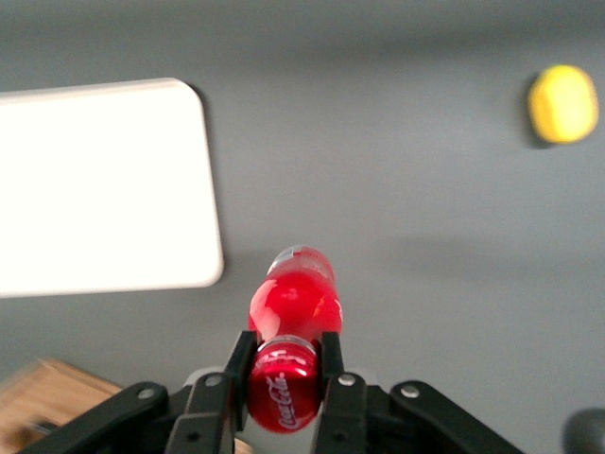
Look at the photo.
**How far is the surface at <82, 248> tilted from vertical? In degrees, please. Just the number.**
90

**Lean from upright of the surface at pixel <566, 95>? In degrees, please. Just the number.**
73

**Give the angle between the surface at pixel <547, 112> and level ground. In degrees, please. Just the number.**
80

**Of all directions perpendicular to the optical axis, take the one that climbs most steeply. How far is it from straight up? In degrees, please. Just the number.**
78

